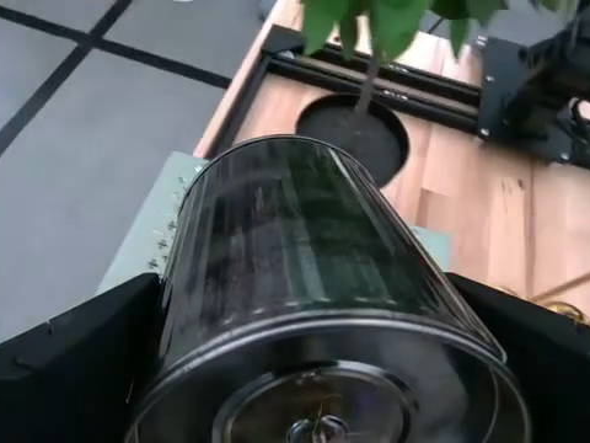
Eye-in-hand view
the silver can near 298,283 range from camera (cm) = 7.2
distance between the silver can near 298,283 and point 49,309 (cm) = 127.0
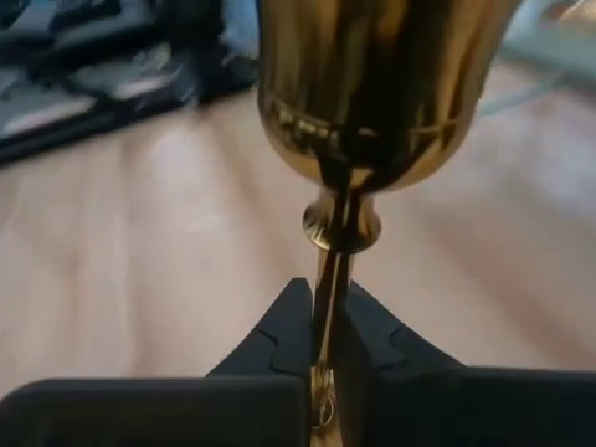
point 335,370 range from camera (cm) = 8.3
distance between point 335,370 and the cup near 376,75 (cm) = 5.7
